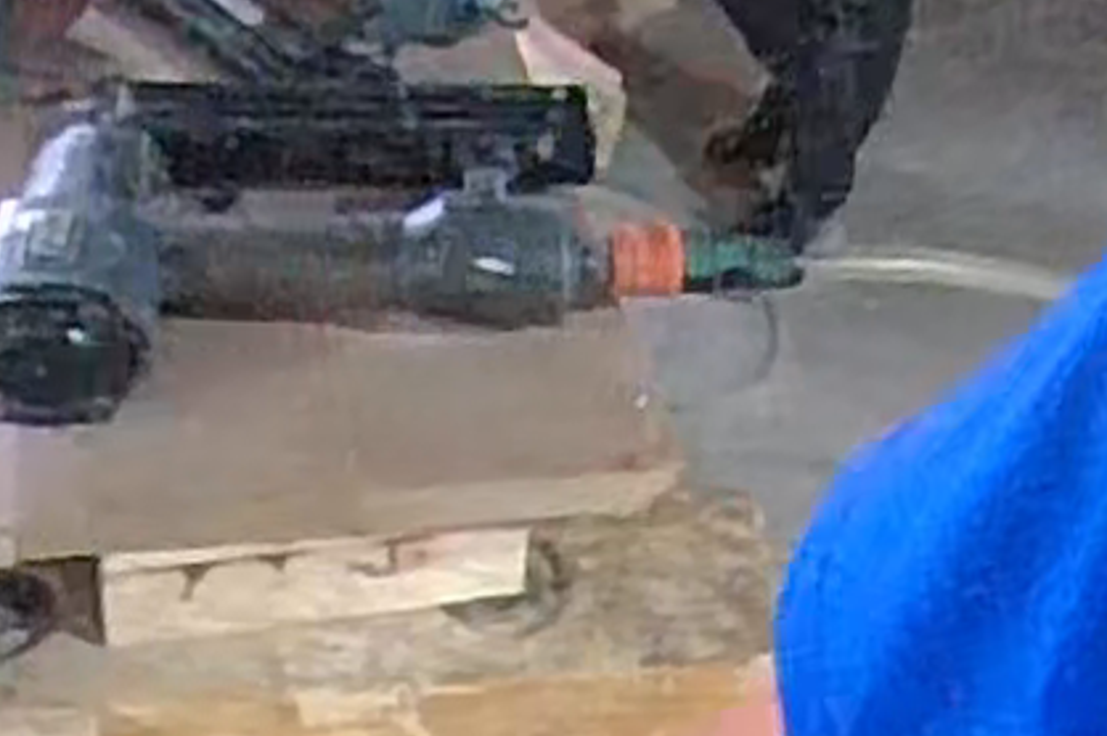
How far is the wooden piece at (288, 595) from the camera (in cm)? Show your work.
Opposite edges: (100, 603), (528, 568)
Physical size ≈ 16.1 cm
Size in the image = √((528 - 100)² + (603 - 568)²) = 429 px
Focal length ≈ 1990 px
Depth = focal length · physical size / size in the image = 1990 · 16.1 / 429 = 74.7 cm
